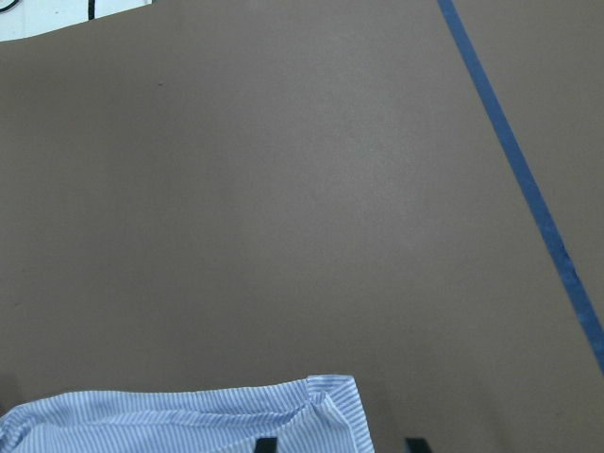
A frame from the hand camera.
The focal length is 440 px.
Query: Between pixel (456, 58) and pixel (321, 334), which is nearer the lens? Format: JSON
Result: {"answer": "pixel (321, 334)"}
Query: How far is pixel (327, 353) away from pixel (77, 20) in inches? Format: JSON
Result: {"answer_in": 18.8}
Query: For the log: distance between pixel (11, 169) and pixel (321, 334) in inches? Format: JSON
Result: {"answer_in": 9.7}
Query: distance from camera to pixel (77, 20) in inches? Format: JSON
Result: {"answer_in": 19.5}
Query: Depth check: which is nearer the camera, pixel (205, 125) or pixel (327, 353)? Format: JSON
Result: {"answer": "pixel (327, 353)"}
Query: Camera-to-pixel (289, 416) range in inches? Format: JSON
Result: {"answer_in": 9.1}
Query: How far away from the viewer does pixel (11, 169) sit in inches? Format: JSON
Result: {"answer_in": 12.1}
